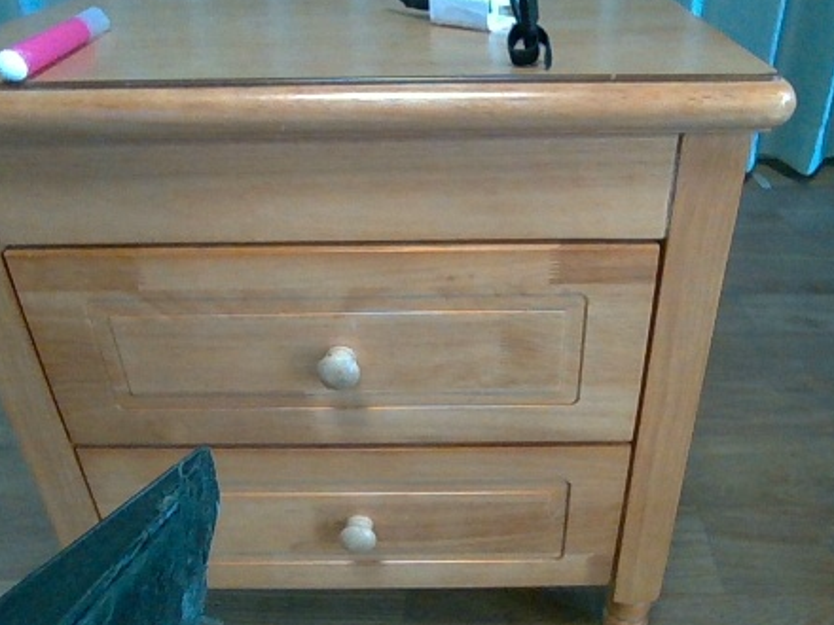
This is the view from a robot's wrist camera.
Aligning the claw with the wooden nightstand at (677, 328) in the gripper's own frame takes 12.5 centimetres right and 17.1 centimetres down.
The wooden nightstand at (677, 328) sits 37.3 centimetres from the gripper's fingertips.
